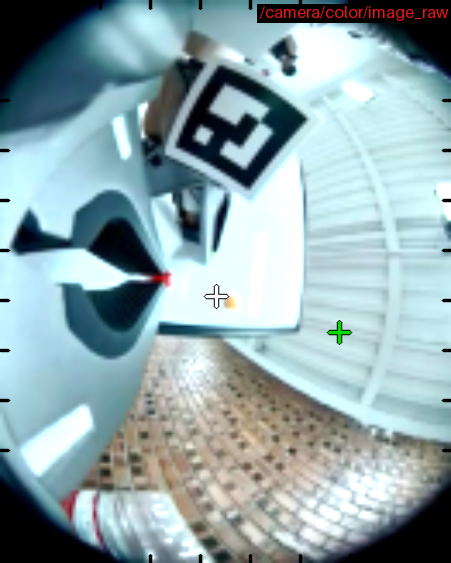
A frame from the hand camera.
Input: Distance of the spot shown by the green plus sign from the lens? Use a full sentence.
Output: From the lens, the spot shown by the green plus sign is about 107.4 cm away.
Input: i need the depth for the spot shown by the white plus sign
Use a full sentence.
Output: Measured from the camera, the spot shown by the white plus sign is 23.4 cm away.
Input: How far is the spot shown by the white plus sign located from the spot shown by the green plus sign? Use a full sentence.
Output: The distance separating the spot shown by the white plus sign and the spot shown by the green plus sign is roughly 150.6 cm.
